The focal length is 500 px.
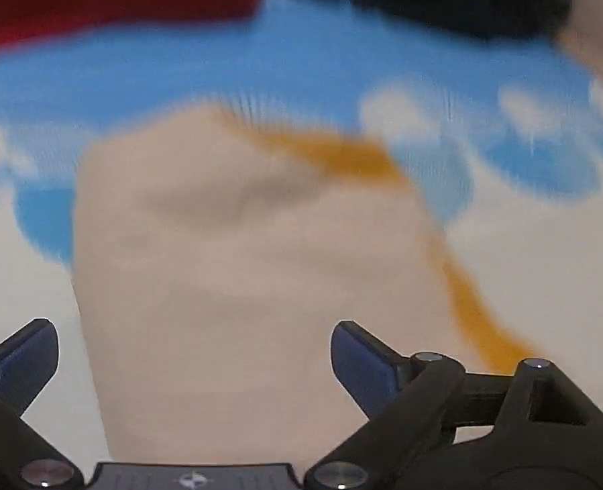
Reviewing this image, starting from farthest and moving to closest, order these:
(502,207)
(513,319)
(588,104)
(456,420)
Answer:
(588,104) > (502,207) > (513,319) > (456,420)

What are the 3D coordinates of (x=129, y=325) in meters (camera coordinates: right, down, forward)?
(-0.102, 0.050, 0.285)

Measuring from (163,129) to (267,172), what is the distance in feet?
0.313

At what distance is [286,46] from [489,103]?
376 millimetres

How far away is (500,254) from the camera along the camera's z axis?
0.522 metres

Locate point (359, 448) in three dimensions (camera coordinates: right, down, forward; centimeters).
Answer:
(1.0, 3.1, 7.3)

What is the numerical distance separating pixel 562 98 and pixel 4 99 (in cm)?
100.4

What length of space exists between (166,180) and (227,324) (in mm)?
128

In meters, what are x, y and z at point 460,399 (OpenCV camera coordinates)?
(0.033, 0.031, 0.095)

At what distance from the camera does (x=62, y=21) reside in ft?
2.454

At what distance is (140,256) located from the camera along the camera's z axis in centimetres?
31.7

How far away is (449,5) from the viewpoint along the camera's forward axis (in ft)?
3.314

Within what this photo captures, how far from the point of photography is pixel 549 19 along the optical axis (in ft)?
3.419

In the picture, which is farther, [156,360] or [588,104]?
[588,104]

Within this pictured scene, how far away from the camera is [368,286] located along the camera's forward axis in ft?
1.170

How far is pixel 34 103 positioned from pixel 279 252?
485mm

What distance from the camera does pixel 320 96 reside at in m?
0.721

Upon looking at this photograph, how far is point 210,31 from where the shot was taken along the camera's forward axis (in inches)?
33.81

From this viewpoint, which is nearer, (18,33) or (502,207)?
(502,207)

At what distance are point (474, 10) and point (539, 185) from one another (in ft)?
1.869

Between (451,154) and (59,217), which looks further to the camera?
(451,154)

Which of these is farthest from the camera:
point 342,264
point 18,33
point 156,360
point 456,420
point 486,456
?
point 18,33

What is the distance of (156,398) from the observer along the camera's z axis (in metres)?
0.256
